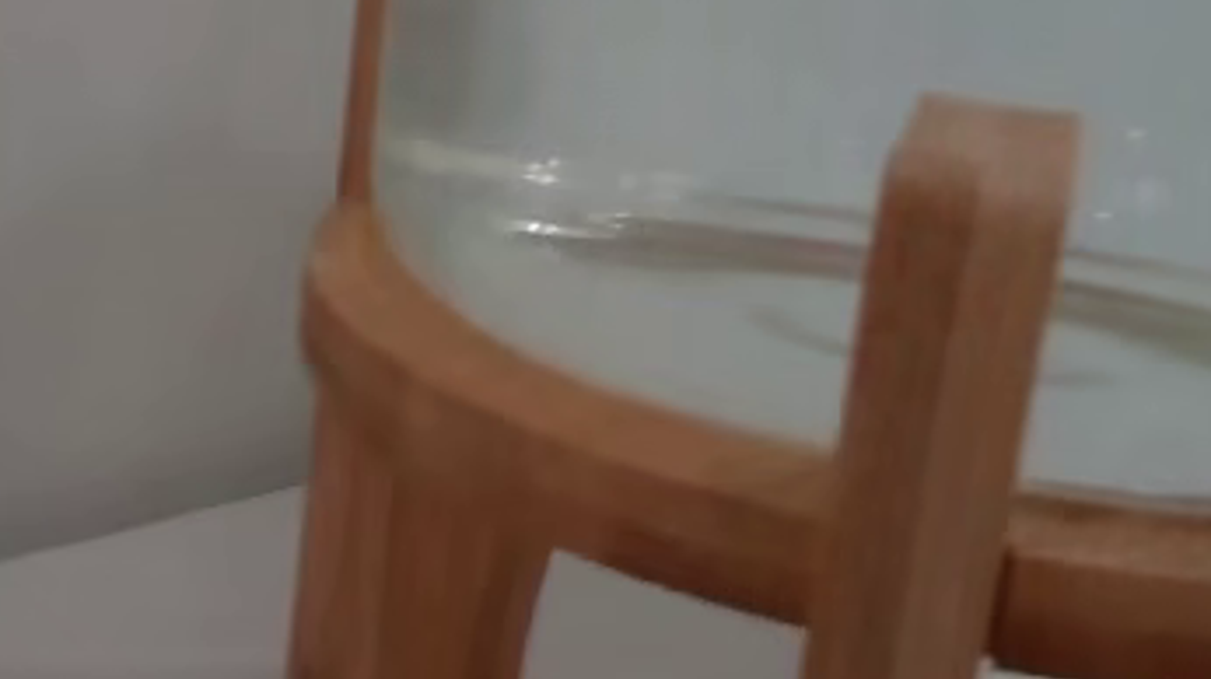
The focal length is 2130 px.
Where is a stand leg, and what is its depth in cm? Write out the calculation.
Position in the image: (964, 264)
Opposite edges: (813, 618), (986, 647)
Span in the image = √((986 − 813)² + (647 − 618)²) = 175 px
Physical span ≈ 1.5 cm
Depth = focal length × physical span / span in the image = 2130 × 1.5 / 175 = 18.3 cm
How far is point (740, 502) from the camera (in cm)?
20.7
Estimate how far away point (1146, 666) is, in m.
0.202
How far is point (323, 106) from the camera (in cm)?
44.7
